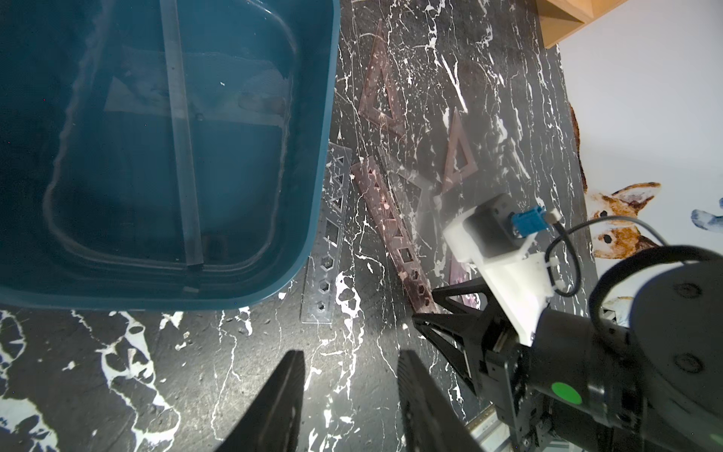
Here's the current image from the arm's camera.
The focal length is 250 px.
Is it the reddish ruler seen at (393, 231) or the teal storage box seen at (305, 187) that's farther from the camera?
1. the reddish ruler
2. the teal storage box
Answer: 1
How far back from the lens is the surface at (202, 284)?
1. 12.2 cm
2. 25.0 cm
3. 17.5 cm
Answer: 3
In this picture, how far from the camera is the surface at (250, 339)?
1. 20.0 cm
2. 28.9 cm
Answer: 1
Find the depth of the surface at (585, 260).
1. 103.5 cm
2. 443.9 cm
3. 214.3 cm
4. 49.9 cm
Answer: 4
What's the camera's distance to the surface at (165, 116)?
1. 18.4 cm
2. 11.8 cm
3. 28.8 cm
Answer: 1
Estimate how far from the lens the surface at (514, 237) is.
1. 9.4 cm
2. 17.9 cm
3. 4.9 cm
4. 2.6 cm
Answer: 2
